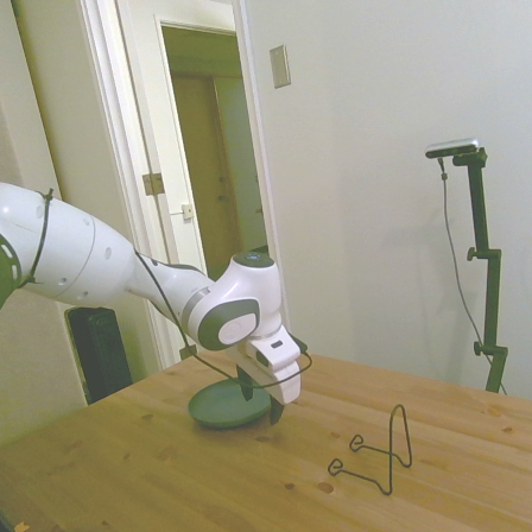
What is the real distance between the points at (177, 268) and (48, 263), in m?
0.301
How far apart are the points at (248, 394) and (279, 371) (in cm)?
19.7
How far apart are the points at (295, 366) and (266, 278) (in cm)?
16.9
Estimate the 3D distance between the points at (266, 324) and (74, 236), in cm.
36.2
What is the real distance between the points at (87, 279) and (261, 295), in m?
0.290
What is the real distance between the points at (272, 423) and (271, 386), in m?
0.108
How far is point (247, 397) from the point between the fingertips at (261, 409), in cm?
4.1
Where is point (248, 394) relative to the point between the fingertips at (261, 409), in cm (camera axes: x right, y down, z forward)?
-2.8, -2.5, 1.7
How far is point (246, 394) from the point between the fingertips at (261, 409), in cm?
4.3
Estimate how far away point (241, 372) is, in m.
0.929
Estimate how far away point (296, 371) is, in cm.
80.5
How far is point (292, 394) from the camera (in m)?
0.813
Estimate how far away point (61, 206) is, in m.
0.505
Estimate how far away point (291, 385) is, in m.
0.804
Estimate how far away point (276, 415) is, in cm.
88.7
